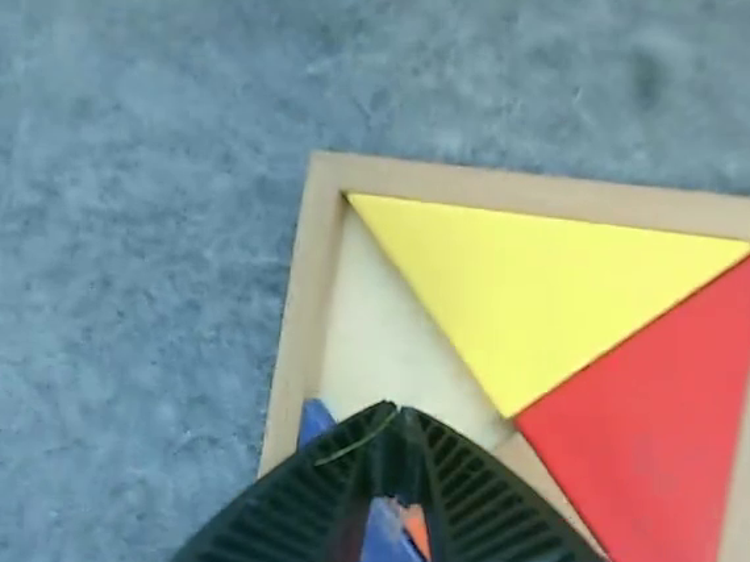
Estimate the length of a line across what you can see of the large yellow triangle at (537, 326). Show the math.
Actual span ≈ 4.5 cm
Edges: (528, 406), (551, 218)
Apparent span = √((551 − 528)² + (406 − 218)²) = 189 px
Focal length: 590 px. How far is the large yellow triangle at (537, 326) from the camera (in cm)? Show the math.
Distance = focal length × actual span / apparent span = 590 × 4.5 / 189 = 14.0 cm
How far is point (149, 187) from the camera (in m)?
0.169
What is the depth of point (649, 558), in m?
0.134
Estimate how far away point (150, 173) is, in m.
0.169
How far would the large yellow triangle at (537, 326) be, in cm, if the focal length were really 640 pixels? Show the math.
Distance = focal length × actual span / apparent span = 640 × 4.5 / 189 = 15.2 cm
